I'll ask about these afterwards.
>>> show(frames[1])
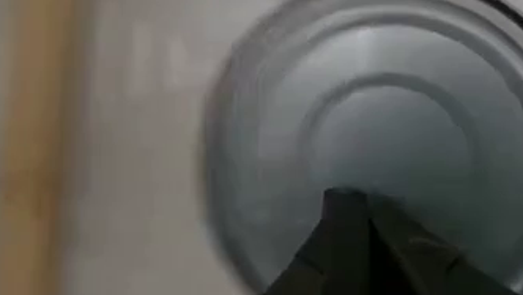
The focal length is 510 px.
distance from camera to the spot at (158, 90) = 0.129 metres.
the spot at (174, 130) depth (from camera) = 0.128 metres.
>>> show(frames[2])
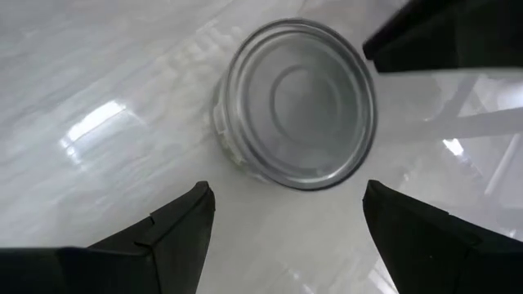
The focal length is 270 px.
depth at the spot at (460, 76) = 0.223 metres.
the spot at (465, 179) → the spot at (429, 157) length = 0.047 metres.
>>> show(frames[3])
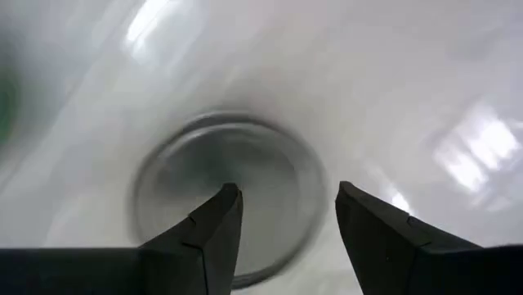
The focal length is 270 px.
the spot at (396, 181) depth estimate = 0.169 metres.
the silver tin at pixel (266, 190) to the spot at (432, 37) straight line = 0.125 metres.
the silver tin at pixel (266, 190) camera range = 0.142 metres.
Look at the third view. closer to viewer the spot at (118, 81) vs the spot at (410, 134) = The spot at (118, 81).
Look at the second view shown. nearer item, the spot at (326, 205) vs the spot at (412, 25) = The spot at (412, 25).
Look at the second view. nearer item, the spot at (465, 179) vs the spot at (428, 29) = The spot at (428, 29).
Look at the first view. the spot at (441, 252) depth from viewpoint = 0.075 metres.
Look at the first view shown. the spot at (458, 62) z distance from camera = 0.105 metres.
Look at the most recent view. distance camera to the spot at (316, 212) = 0.159 metres.
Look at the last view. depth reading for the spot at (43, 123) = 0.120 metres.
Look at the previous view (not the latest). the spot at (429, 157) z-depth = 0.203 metres.
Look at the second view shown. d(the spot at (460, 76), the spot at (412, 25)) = 0.131 metres.
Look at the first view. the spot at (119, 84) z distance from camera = 0.132 metres.
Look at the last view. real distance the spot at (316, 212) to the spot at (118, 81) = 0.126 metres.
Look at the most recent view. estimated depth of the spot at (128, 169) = 0.133 metres.
